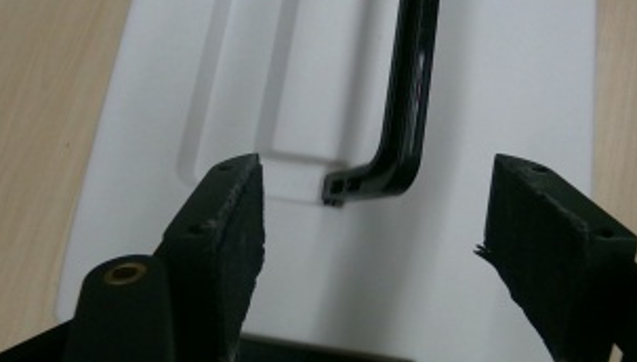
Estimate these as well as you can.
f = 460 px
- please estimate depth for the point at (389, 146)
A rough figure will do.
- 12 cm
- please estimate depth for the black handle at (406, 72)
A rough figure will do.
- 12 cm
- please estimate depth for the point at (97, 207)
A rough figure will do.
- 16 cm
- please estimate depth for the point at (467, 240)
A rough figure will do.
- 15 cm
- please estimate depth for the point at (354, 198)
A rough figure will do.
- 14 cm
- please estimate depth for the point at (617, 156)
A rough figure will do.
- 29 cm
